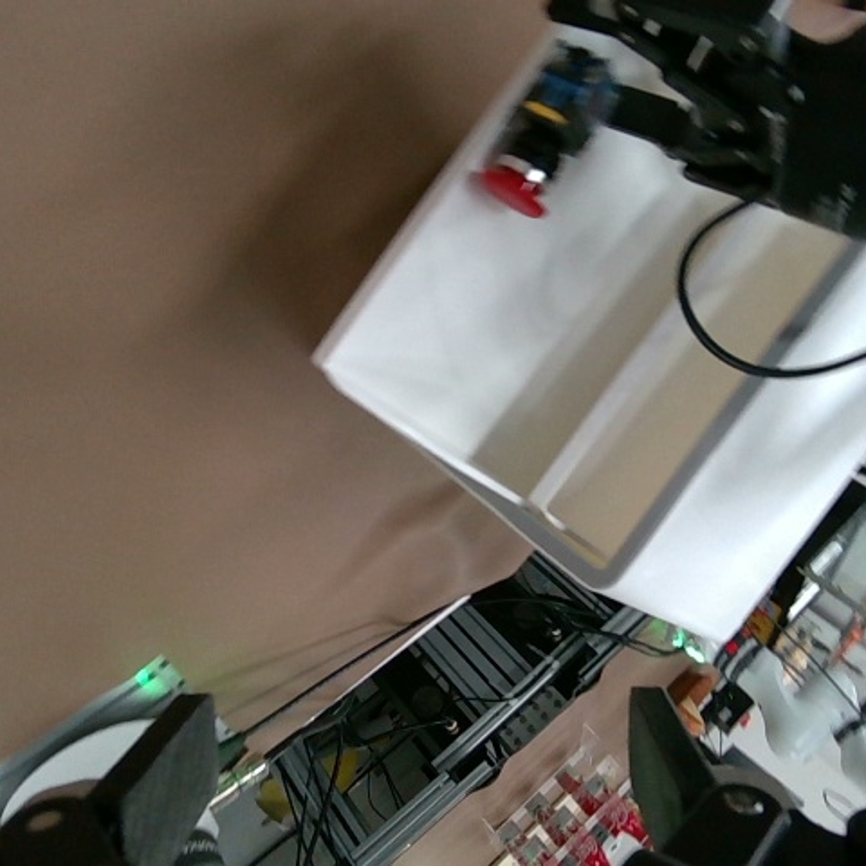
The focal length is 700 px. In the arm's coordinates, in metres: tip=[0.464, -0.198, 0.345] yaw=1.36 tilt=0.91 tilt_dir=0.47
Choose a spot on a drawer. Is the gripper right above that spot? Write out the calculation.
Drawer: at (484, 307)
Where the gripper would land: (20, 217)
Gap right in the image ≈ 0.190 m
Gap up in the image ≈ -0.064 m
Image right, in the arm's axes = (cos(yaw), sin(yaw)) = (cos(1.36), sin(1.36)) = (0.209, 0.978)
Image up, in the arm's axes = (-sin(yaw), cos(yaw)) = (-0.978, 0.209)
Move = gap right × image right + gap up × image up = 0.190 × (0.209, 0.978) + (-0.064) × (-0.978, 0.209) = (0.102, 0.172) m
New position = tip + move = (0.464, -0.198) + (0.102, 0.172) = (0.566, -0.026) m
Length of the move = √(0.102² + 0.172²) = 0.200 m
Lined up (within 0.02 m)? 0.200 ≥ 0.02, so no
